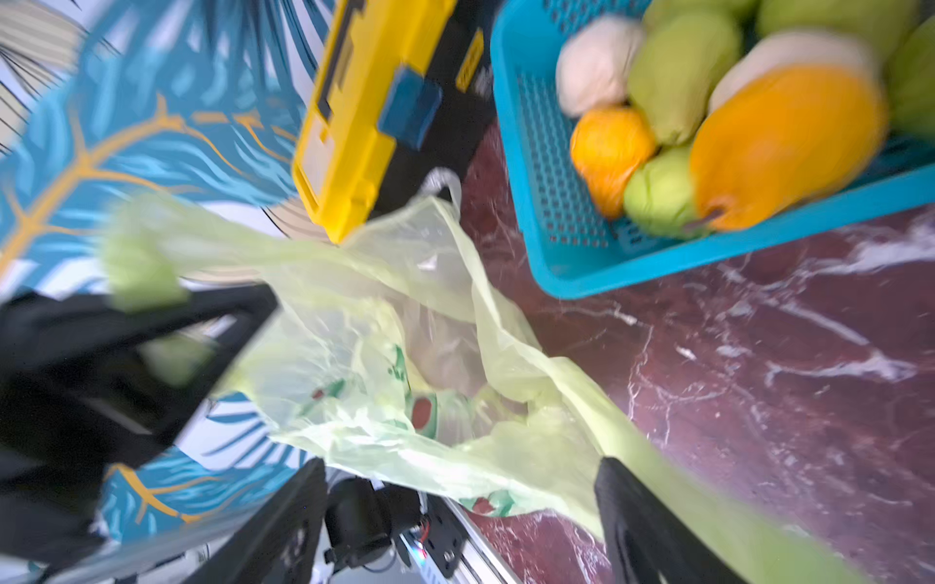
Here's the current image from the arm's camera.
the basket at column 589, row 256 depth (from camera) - 292 mm
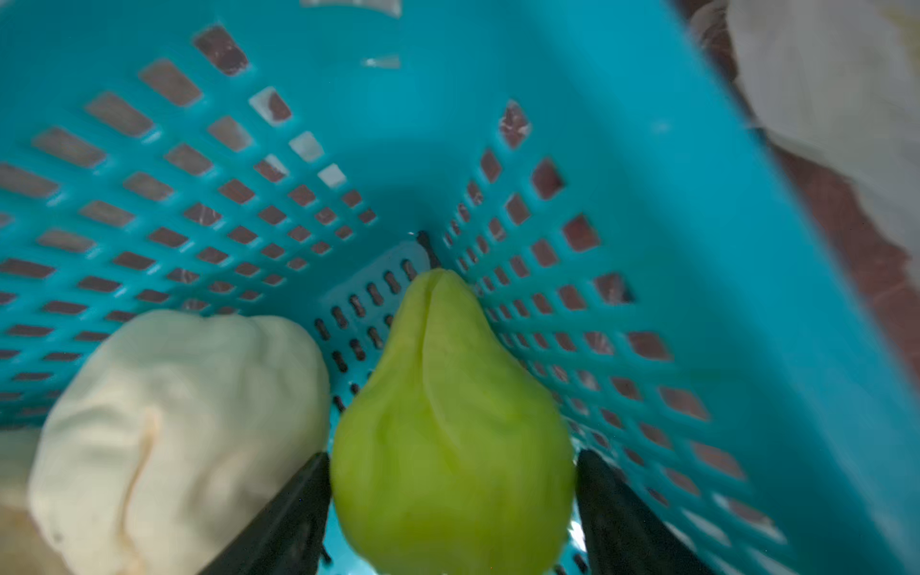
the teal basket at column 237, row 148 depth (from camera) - 81 mm
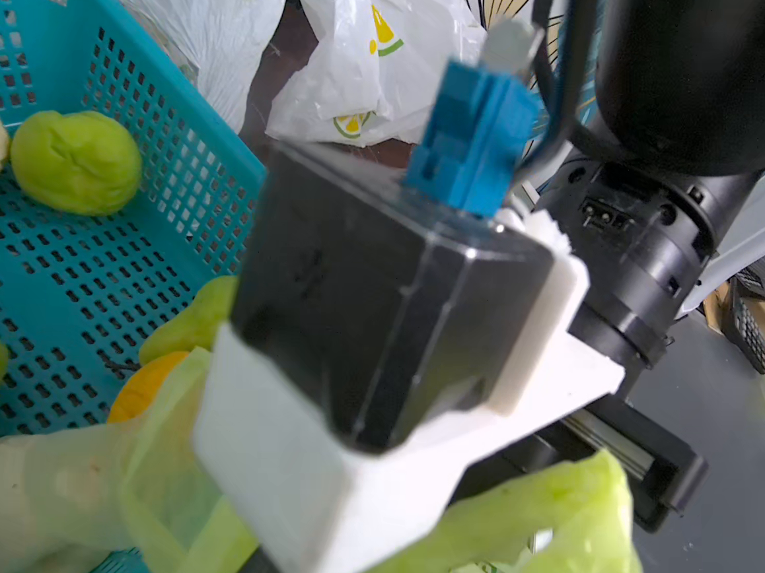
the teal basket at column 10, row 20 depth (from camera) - 304 mm
